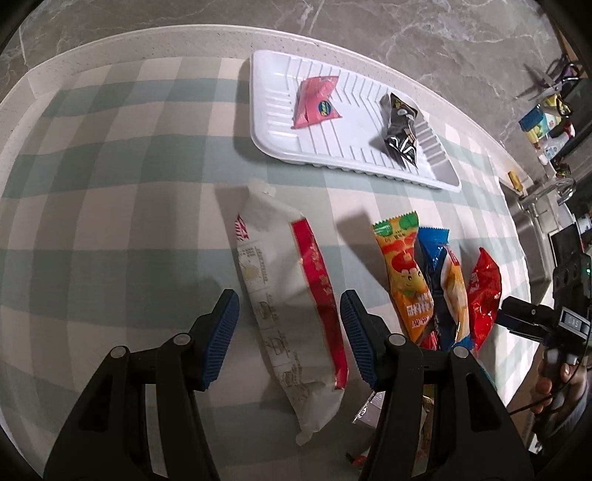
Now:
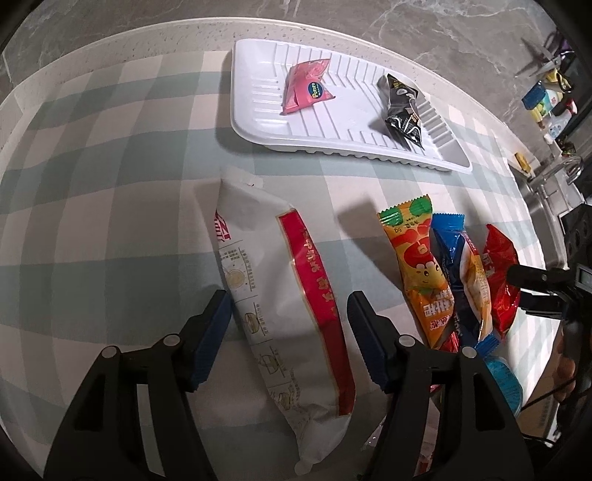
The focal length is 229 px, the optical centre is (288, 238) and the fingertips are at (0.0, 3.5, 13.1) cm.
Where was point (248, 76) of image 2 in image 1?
[263, 88]
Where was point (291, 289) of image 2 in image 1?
[299, 283]
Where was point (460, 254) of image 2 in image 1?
[442, 264]
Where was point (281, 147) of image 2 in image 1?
[292, 161]
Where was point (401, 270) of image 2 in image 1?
[388, 274]
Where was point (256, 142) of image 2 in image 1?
[271, 155]
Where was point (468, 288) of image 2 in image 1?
[447, 293]
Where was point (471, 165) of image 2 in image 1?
[461, 184]
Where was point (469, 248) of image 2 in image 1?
[450, 259]
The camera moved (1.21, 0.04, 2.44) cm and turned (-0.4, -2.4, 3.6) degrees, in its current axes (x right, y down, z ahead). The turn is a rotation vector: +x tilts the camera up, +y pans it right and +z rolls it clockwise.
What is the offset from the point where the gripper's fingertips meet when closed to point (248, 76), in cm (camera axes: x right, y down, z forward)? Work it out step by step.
Match in image 1: (263, 88)
Lens distortion: too large to triangulate
Estimated depth: about 18.8 cm
Right of the camera: about -4.1 cm
Down from the camera: about -16.5 cm
Offset = (right, down, depth) - fingertips = (-4.1, -16.5, 18.8) - (0.0, 3.5, 13.1) = (-4.1, -20.0, 5.7) cm
Would the fingertips close on that exact spot? no
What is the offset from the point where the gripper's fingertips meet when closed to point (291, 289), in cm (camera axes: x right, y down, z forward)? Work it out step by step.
Match in image 1: (299, 283)
Lens distortion: small
Without the rotation = (299, 283) rotated by (0.4, 2.4, -3.6) degrees = (311, 280)
Shift in x = 311 - 291 = 20 px
Pixels from centre = 311 - 288 = 23 px
Depth = (focal length * move right - pixels from centre * move ahead) / shift = (229 * 1.21 - 23 * 2.44) / 20 = (277.09 - 56.12) / 20 = 220.97 / 20 = 11.0 cm
Right of the camera = (x - centre x) * depth / focal length = (291 - 288) * 11.0 / 229 = 0.1 cm
Down from the camera = (y - centre y) * depth / focal length = (289 - 238) * 11.0 / 229 = 2.4 cm
Offset = (right, down, depth) - fingertips = (0.1, 2.4, 11.0) - (0.0, 3.5, 13.1) = (0.1, -1.1, -2.1) cm
Would the fingertips close on that exact spot? maybe
